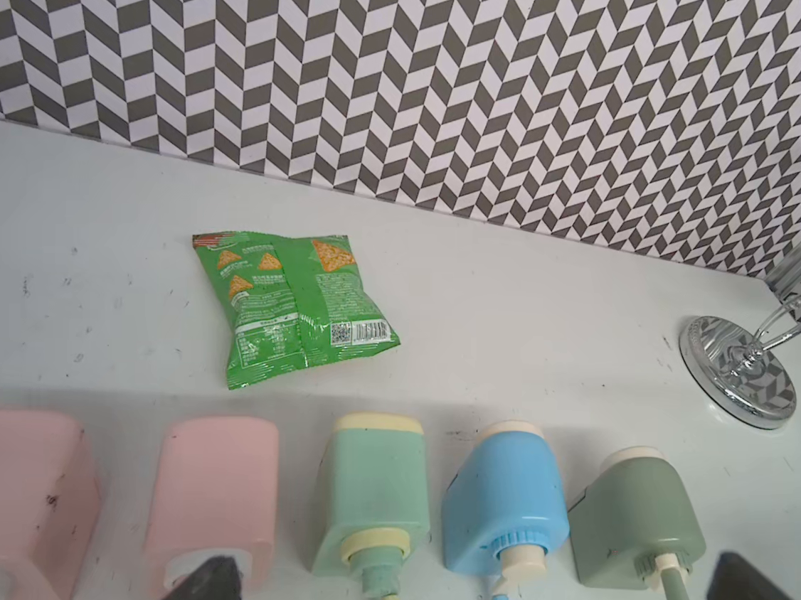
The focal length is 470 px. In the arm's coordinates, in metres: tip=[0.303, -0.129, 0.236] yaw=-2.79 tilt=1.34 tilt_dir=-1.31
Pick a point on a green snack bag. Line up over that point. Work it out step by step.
Green snack bag: pixel (286, 303)
Going straight down, the gripper lands: below the picture
Error right in the picture: about -0.064 m
Error up in the picture: about 0.229 m
Picture right, in the arm's axes = (cos(yaw), sin(yaw)) = (cos(-2.79), sin(-2.79)) = (-0.939, -0.344)
Picture up, in the arm's axes = (-sin(yaw), cos(yaw)) = (0.344, -0.939)
Move = error right * picture right + error up * picture up = -0.064 * (-0.939, -0.344) + 0.229 * (0.344, -0.939) = (0.139, -0.193) m
Goal = tip + move = (0.303, -0.129) + (0.139, -0.193) = (0.442, -0.322) m
Length of the move = sqrt(0.139^2 + (-0.193)^2) = 0.238 m
Lined up before moving (within 0.02 m)? 0.238 >= 0.02, so no
